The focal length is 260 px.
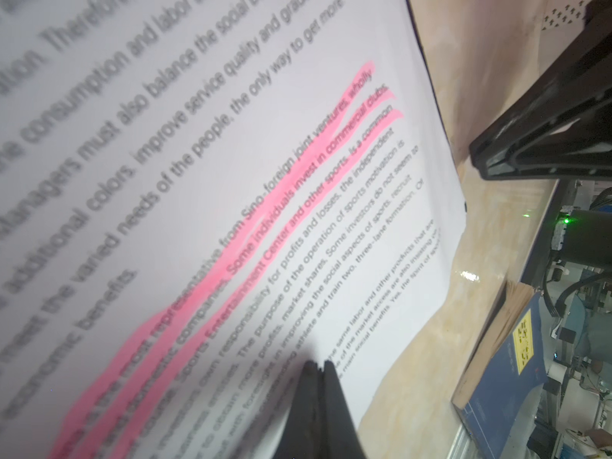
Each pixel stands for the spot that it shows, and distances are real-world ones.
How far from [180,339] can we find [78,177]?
38mm

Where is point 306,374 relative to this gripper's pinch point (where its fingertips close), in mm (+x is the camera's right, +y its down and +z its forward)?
(-3, -7, -10)

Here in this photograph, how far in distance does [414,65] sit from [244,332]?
0.347 feet

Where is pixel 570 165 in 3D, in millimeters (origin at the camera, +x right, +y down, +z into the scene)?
(128, -29, 118)

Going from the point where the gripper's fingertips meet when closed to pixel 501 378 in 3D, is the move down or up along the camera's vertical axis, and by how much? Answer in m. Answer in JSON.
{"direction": "down", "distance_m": 0.085}

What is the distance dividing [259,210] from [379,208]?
0.050 metres

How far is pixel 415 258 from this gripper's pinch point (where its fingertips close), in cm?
6.6

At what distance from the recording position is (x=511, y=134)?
0.121 metres

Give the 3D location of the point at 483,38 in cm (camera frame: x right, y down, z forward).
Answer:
(9.4, -9.5, 13.2)

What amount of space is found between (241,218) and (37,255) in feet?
0.121

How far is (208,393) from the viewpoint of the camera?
70 mm

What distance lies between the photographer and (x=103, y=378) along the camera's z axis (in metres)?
0.055

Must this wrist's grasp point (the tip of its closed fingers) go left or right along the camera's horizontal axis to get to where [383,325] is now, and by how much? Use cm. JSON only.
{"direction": "right", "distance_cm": 3.2}

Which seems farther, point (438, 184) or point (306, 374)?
point (438, 184)

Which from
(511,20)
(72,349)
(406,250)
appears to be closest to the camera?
(72,349)

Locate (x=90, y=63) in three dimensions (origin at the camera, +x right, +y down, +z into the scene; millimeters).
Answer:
(-37, -27, 46)

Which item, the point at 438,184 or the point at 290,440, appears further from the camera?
the point at 438,184

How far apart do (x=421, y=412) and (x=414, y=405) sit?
17mm

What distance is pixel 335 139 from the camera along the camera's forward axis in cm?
8.0

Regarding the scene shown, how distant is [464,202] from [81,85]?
0.172 m

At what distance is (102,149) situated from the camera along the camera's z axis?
4.9 centimetres

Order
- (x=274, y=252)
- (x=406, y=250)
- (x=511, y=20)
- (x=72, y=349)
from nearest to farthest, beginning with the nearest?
(x=72, y=349) < (x=274, y=252) < (x=406, y=250) < (x=511, y=20)

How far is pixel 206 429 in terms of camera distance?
2.83 inches

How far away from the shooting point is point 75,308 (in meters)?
0.051

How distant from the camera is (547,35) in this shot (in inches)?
7.32

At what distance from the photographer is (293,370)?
0.088 meters

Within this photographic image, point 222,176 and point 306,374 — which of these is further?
point 306,374
